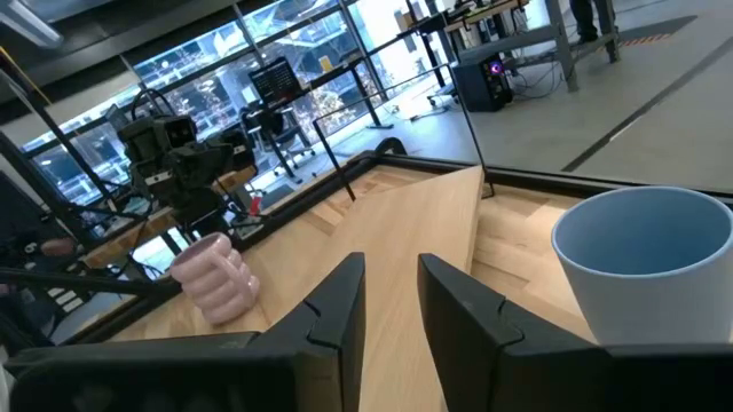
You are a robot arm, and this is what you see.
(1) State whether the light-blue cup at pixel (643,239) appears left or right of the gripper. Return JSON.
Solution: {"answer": "right"}
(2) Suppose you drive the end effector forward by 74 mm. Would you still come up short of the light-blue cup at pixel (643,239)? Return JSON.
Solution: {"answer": true}
